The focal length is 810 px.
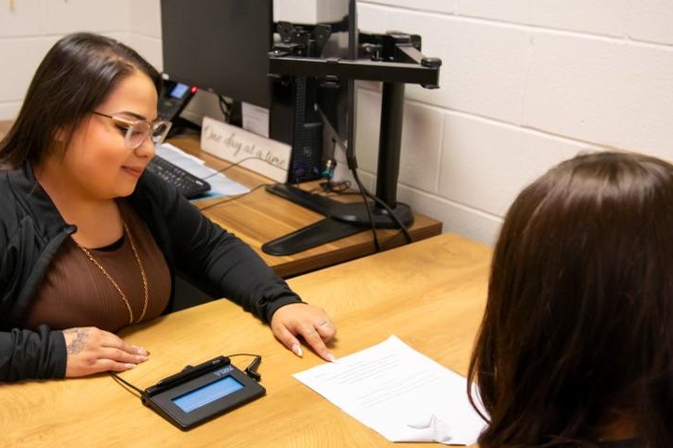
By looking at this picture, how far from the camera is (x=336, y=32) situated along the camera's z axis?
197cm

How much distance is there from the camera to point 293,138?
235 centimetres

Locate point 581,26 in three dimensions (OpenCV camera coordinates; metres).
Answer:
(0.53, -0.43, 1.80)

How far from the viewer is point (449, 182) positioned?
2.16 m

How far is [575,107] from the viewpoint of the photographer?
1.85 metres

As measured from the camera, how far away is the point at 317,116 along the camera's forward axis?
236 centimetres

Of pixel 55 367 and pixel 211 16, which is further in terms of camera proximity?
pixel 211 16

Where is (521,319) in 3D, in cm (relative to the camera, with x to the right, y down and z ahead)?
(19, 10, 84)

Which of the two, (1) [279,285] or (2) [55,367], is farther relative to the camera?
(1) [279,285]

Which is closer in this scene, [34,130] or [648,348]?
[648,348]

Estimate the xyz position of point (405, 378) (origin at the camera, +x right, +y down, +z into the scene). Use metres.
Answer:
(0.12, 0.27, 1.41)

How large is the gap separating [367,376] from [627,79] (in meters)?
0.87

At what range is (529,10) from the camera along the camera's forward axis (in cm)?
188

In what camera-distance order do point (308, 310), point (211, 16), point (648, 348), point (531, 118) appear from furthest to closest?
point (211, 16) > point (531, 118) > point (308, 310) > point (648, 348)

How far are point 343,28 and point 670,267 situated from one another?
130 centimetres

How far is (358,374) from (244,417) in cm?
24

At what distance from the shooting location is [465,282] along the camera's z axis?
1.82 metres

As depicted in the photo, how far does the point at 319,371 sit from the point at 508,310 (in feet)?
2.02

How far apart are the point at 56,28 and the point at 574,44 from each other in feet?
6.60

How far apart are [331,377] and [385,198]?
0.83m

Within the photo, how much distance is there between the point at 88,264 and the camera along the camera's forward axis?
149cm

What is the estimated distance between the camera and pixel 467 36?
6.66ft

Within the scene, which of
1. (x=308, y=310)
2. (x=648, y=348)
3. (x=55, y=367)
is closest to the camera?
(x=648, y=348)
